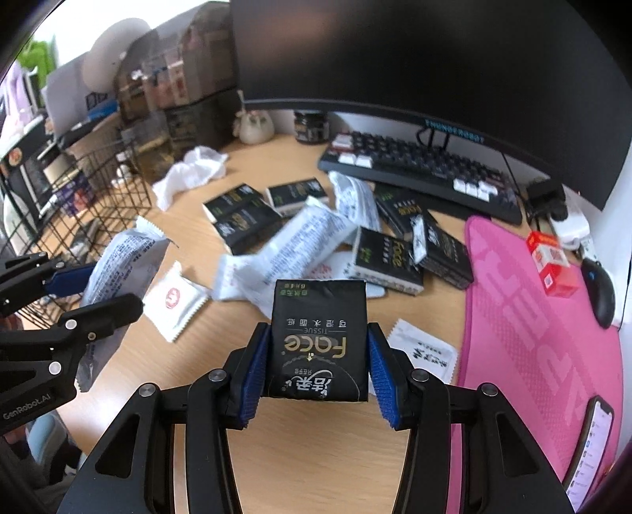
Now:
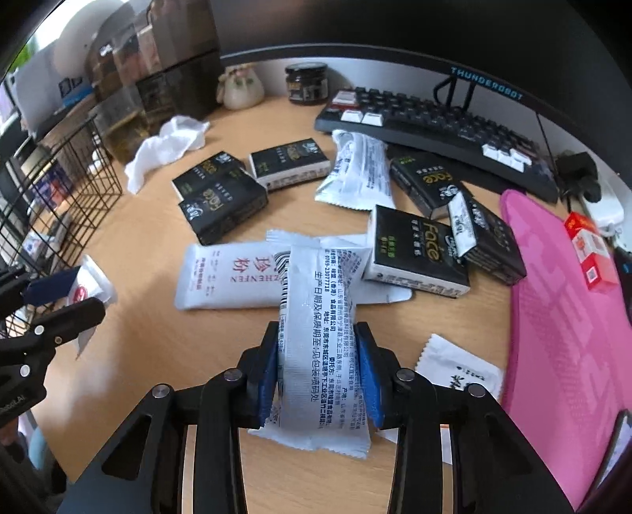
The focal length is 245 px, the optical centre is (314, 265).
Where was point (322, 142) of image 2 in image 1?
[323, 180]
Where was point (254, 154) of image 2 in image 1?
[270, 189]
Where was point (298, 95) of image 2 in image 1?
[303, 136]
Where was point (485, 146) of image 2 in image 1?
[455, 181]
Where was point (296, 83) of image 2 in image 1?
[302, 125]
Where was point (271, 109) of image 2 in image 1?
[280, 146]
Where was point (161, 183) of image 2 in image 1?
[188, 203]
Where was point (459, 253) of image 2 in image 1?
[415, 262]
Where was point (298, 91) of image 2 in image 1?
[304, 133]
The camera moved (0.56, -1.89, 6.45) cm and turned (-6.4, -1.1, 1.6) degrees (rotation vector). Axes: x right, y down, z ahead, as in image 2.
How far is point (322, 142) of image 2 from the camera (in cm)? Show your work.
Match in image 1: (323, 180)
Lens distortion: too large to triangulate
Depth by eye ~ 24.6 cm
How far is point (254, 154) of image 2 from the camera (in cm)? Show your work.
Match in image 1: (270, 189)
Lens distortion: too large to triangulate
Depth by eye ~ 20.6 cm
